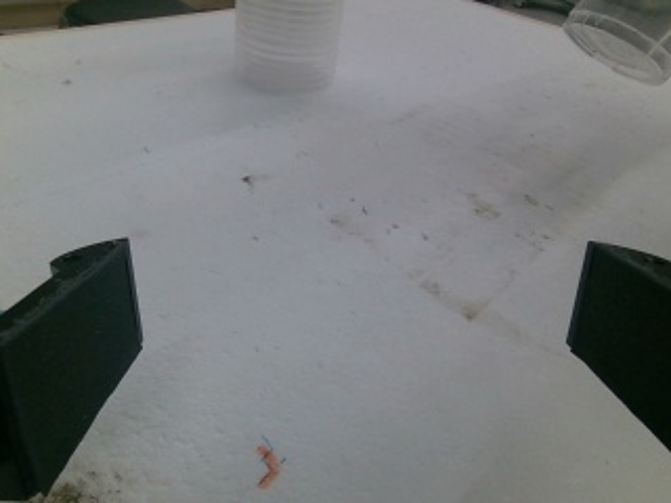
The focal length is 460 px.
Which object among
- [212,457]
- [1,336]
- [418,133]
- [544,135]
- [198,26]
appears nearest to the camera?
[1,336]

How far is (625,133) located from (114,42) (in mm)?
381

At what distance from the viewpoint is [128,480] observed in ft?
0.372

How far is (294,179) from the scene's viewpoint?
0.228 meters

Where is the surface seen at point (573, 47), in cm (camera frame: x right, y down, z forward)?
(25.1, -21.7, 49.2)

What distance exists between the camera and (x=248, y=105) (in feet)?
0.931

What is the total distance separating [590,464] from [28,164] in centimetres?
25.4

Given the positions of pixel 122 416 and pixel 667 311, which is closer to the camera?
pixel 667 311

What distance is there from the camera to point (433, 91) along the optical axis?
34.1cm

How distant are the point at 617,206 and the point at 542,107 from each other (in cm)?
12.6

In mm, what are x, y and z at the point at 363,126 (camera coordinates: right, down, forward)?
(17, -77, 283)

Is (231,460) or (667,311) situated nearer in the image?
(667,311)

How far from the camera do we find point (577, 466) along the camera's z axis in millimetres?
135

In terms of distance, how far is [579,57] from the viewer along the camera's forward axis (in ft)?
1.516

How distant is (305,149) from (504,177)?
0.367 feet

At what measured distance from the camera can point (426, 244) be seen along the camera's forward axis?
0.667ft

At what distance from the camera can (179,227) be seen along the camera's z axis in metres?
0.189

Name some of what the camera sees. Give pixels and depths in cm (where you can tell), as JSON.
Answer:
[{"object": "small orange scrap", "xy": [273, 468], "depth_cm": 12.1}, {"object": "held cup", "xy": [651, 34]}]
